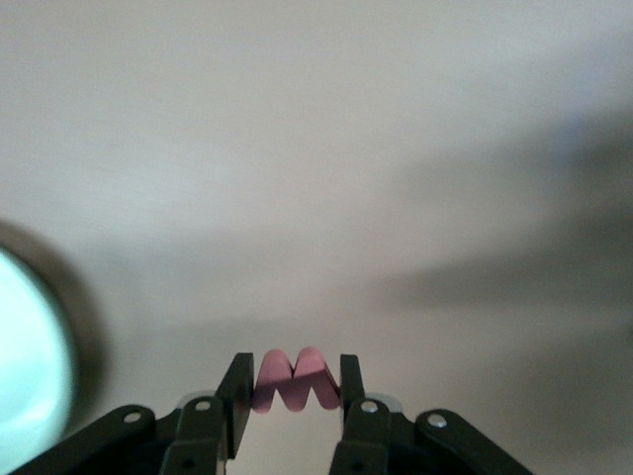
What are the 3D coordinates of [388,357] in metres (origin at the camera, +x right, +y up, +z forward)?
(0.049, -0.083, 0.273)

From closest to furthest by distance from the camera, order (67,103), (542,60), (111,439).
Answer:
(111,439)
(542,60)
(67,103)

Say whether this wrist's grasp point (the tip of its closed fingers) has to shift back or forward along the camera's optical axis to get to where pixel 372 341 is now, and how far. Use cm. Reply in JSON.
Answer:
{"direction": "forward", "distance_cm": 10.7}

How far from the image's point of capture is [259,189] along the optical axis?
0.260m

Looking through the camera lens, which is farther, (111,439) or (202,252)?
(202,252)

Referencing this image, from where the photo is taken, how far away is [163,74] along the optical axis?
0.252 metres

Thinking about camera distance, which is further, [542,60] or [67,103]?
[67,103]

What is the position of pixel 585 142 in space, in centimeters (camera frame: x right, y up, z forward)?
(16.8, 6.3, 24.1)

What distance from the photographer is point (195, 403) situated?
4.61 inches

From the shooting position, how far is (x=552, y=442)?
0.901ft

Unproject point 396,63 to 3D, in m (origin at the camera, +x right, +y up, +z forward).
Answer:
(0.048, 0.113, 0.241)

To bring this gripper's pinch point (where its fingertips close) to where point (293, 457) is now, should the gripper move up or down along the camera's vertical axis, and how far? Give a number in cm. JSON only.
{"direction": "down", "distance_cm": 10.3}

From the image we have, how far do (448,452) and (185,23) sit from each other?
27.4 centimetres

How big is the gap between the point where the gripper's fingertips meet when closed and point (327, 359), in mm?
115

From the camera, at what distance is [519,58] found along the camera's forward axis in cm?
23.6

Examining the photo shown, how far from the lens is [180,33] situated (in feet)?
0.812

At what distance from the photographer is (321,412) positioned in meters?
0.282

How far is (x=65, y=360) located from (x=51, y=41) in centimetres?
21.8

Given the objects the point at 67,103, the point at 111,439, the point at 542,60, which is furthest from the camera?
the point at 67,103

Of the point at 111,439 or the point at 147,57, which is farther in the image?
the point at 147,57

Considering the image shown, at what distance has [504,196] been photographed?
24.9 cm

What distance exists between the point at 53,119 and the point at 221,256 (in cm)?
14.9

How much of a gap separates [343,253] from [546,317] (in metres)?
0.145

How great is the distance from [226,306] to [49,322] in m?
0.119

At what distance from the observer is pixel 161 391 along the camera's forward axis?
0.289 metres

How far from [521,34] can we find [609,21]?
0.050 meters

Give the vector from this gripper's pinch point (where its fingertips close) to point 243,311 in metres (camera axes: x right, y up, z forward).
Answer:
(-0.044, 0.012, 0.110)
